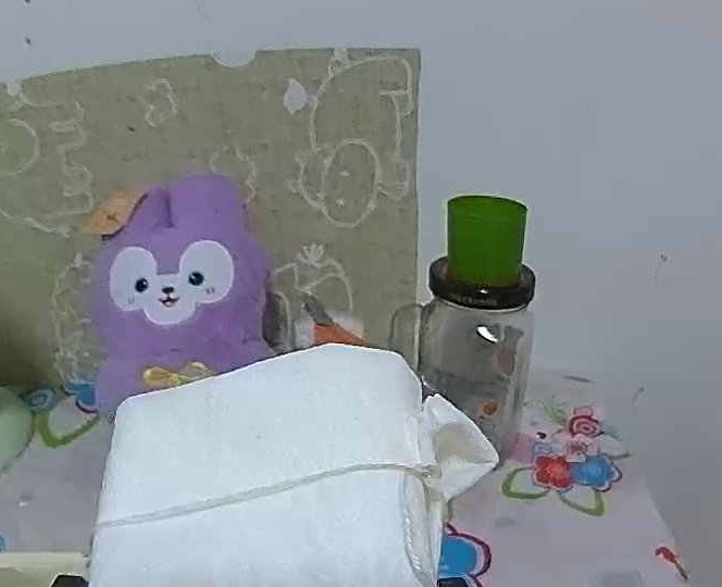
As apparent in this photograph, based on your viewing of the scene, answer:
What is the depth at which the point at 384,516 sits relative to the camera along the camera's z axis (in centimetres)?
10.5

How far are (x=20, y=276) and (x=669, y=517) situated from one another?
72.6cm

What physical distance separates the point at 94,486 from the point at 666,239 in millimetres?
522

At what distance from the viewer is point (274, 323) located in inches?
20.70

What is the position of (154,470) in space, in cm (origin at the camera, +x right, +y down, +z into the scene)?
(-3.8, 3.2, 11.7)

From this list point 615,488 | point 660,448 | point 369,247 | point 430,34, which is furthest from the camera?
point 660,448

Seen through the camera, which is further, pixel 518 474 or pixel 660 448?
pixel 660 448

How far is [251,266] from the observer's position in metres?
0.480

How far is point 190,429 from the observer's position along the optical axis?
0.123 m

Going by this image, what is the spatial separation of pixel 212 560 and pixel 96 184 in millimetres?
476

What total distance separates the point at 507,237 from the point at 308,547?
0.338 m

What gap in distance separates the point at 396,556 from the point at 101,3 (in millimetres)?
493

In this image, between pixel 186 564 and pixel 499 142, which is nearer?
pixel 186 564

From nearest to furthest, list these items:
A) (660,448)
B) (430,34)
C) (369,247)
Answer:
1. (430,34)
2. (369,247)
3. (660,448)

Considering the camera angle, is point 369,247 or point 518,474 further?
point 369,247

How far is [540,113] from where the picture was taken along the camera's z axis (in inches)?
20.45

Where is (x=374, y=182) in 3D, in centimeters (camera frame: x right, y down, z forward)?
(1.2, -9.0, 53.3)

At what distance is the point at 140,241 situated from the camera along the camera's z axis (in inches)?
18.56

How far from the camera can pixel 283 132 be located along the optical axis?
0.513m

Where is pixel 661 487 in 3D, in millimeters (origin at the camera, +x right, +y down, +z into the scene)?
(338, 196, 665)

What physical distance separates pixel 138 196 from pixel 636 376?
0.477 metres

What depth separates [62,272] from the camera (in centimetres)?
54.1

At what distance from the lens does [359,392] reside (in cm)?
12.5
